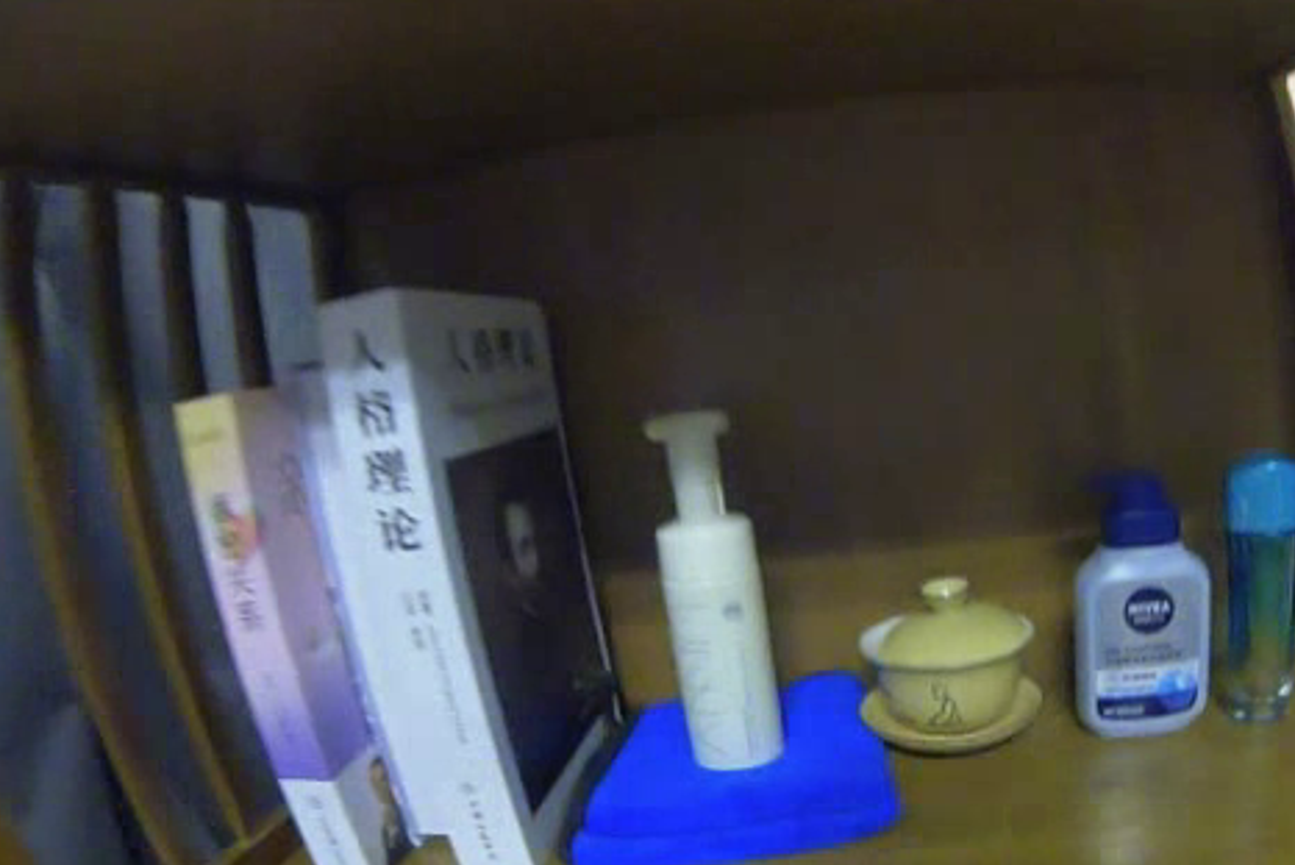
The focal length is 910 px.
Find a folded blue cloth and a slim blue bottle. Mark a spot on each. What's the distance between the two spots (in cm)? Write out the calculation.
Folded blue cloth: at (748, 802), depth ≈ 35.4 cm
Slim blue bottle: at (1263, 588), depth ≈ 37.6 cm
Offset in the image plane ≈ 25.5 cm
Depth offset = 37.6 - 35.4 = 2.2 cm
Straight-line distance = √(offset in the image plane² + depth offset²) = √(25.5² + 2.2²) = 25.6 cm
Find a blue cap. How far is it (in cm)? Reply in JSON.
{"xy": [1140, 513], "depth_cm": 37.9}
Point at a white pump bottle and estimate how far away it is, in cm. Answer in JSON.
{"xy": [715, 602], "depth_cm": 39.0}
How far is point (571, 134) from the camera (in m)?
0.424
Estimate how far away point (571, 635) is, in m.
0.435
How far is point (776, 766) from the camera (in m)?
0.386
